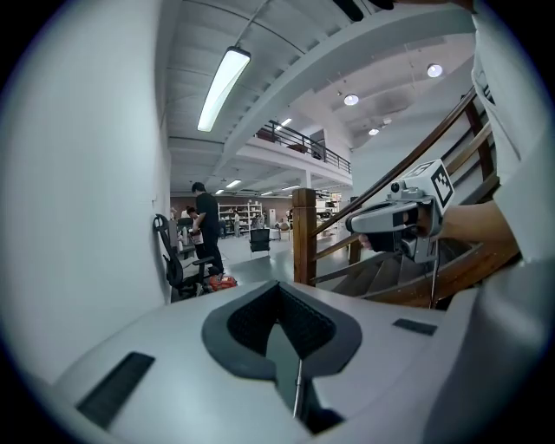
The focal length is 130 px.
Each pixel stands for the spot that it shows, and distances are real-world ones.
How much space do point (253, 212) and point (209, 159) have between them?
286.7cm

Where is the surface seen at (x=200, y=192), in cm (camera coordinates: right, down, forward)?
(-137.0, -46.2, 207.9)

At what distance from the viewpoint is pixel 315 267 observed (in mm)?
1166

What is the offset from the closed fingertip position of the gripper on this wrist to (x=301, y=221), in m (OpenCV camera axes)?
(0.185, -0.033, 0.987)

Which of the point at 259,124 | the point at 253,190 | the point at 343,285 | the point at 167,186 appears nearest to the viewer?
the point at 343,285

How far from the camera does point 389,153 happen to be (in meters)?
1.54

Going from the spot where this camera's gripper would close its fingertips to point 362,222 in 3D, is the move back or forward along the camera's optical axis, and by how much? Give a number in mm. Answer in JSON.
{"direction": "forward", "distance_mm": 53}

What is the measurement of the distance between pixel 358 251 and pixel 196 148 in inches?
144.66

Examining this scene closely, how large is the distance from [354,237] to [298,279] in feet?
2.21

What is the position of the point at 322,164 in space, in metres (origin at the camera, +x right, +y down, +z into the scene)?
(1.623, -2.051, 4.537)

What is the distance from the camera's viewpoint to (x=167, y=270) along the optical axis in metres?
1.17

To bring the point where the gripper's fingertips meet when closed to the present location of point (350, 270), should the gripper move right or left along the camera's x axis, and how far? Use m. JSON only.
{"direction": "right", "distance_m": 0.511}

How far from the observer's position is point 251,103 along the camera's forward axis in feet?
4.79

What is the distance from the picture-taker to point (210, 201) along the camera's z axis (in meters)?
2.00

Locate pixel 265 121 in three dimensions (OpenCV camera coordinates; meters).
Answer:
(-0.184, -1.392, 1.609)

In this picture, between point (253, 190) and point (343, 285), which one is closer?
point (343, 285)

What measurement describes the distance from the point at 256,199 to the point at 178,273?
4.73m

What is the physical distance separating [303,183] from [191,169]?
366.3 centimetres

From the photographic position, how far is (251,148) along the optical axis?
2.83 m

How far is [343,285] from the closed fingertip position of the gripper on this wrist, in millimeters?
1694

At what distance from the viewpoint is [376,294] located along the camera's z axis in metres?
0.76

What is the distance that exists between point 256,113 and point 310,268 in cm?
195.5

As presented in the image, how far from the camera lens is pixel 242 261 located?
3157mm

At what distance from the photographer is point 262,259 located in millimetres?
3236

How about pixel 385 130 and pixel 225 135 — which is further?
pixel 225 135

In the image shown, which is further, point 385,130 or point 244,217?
point 244,217

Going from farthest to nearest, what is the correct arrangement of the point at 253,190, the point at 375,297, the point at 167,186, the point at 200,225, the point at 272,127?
1. the point at 253,190
2. the point at 272,127
3. the point at 167,186
4. the point at 200,225
5. the point at 375,297
